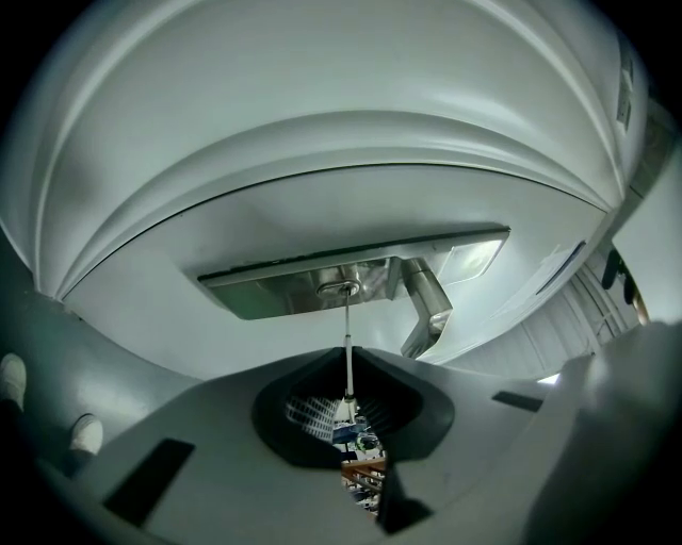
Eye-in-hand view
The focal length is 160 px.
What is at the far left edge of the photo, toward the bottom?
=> It is a pair of light-coloured shoes, seemingly worn by someone standing there.
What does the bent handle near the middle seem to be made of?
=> Shiny metal, possibly steel
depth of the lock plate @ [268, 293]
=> 13.4 cm.
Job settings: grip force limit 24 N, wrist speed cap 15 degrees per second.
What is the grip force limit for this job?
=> The grip force limit is 24 N.
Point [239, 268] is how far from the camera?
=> 12.2 cm.
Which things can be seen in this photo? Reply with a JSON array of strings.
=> ["large pale curved panel", "shiny plate with a bent handle", "thin rod", "gripper with black parts", "shoes", "floor"]
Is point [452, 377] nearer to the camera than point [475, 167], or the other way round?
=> Point [452, 377].
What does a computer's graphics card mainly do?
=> It produces the images that are shown on the screen.
